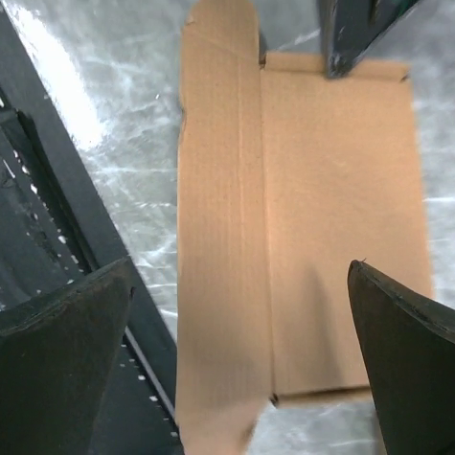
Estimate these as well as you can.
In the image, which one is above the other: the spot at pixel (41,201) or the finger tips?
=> The spot at pixel (41,201)
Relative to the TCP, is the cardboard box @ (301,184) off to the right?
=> Yes
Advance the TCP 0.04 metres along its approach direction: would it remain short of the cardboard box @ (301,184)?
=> Yes
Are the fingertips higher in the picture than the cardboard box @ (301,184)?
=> No
